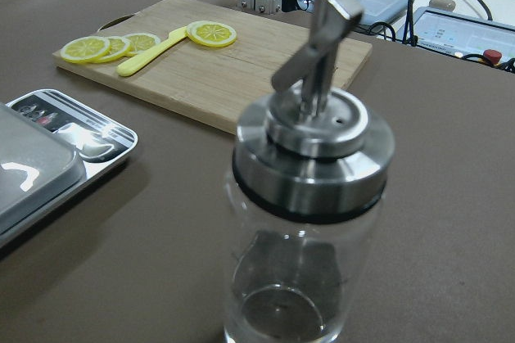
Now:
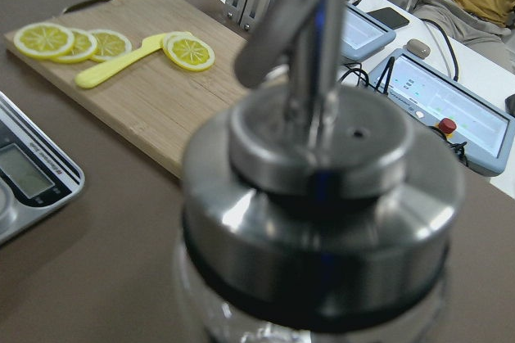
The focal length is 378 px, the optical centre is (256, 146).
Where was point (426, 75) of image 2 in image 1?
[456, 23]
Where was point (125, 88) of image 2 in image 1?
[161, 70]
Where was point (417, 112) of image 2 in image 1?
[456, 53]
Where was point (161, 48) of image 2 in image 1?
[187, 36]
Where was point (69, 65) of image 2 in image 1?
[108, 63]
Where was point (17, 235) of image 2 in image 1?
[88, 193]
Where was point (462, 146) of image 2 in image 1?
[510, 62]
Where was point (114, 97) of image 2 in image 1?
[152, 78]
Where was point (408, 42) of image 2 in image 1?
[430, 2]
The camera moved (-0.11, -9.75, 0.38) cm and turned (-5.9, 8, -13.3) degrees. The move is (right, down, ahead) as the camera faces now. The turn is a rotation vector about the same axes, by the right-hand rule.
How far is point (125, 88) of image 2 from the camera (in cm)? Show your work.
Match in image 1: (161, 70)
Lens distortion: small
Without the rotation = (161, 70) rotated by (5.9, -8, 13.3) degrees = (126, -4)
Parallax in y = -4 - 88 = -92 px
Pixels from centre = -4 - 146 = -150 px
Depth = (focal length * move down - pixels from centre * move ahead) / parallax = (378 * (-9.75) - (-150) * 0.38) / (-92) = (-3685.5 - (-57)) / (-92) = -3628.5 / (-92) = 39.4 cm
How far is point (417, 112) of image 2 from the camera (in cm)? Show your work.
Match in image 1: (456, 53)
Lens distortion: small
Without the rotation = (456, 53) rotated by (5.9, -8, 13.3) degrees = (416, 60)
Parallax in y = 60 - 112 = -52 px
Pixels from centre = 60 - 146 = -86 px
Depth = (focal length * move down - pixels from centre * move ahead) / parallax = (378 * (-9.75) - (-86) * 0.38) / (-52) = (-3685.5 - (-32.68)) / (-52) = -3652.82 / (-52) = 70.2 cm
